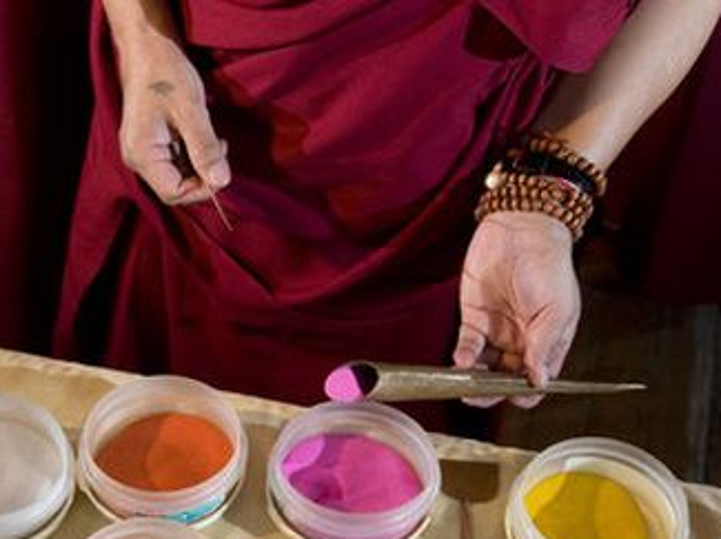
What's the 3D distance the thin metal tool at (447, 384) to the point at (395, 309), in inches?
~7 inches

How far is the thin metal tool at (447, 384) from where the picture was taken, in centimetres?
The thin metal tool at (447, 384) sits about 125 centimetres away.

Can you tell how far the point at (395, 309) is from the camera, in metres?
Close to 1.42 metres.

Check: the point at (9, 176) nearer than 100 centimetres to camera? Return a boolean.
false

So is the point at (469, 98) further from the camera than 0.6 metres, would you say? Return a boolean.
true

